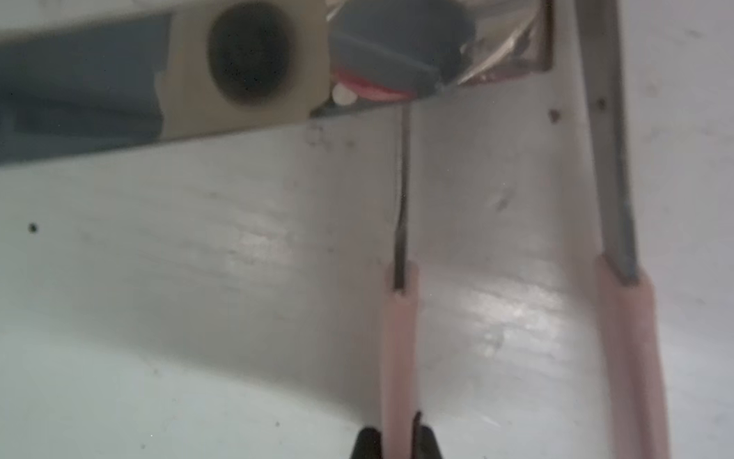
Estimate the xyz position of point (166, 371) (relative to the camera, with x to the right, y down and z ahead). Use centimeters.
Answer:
(-4.1, 2.7, 10.2)

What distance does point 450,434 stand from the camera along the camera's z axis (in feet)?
0.343

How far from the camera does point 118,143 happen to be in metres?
0.072

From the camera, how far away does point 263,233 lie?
0.087m

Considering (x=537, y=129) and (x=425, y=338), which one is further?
(x=425, y=338)

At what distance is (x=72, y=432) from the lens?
4.41 inches

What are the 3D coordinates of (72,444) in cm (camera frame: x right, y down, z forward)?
(-6.5, 4.4, 11.4)

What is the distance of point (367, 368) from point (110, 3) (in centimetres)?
7.5

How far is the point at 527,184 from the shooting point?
0.078m

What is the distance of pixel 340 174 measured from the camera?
0.081 meters

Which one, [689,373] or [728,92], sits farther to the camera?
[689,373]

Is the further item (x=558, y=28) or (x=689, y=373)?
(x=689, y=373)

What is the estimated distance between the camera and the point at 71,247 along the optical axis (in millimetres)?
91

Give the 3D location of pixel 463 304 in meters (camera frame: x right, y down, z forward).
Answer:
(0.019, 0.013, 0.090)

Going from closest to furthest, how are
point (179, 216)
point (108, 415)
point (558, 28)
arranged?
point (558, 28), point (179, 216), point (108, 415)

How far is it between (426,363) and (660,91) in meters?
0.063

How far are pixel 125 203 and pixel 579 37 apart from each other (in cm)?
8.0

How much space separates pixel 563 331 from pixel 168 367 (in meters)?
0.080

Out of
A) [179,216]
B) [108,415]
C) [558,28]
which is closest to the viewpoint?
[558,28]

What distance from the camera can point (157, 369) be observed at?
0.336 feet

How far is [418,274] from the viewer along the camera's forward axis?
88 mm

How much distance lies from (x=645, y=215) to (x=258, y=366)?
0.079 metres
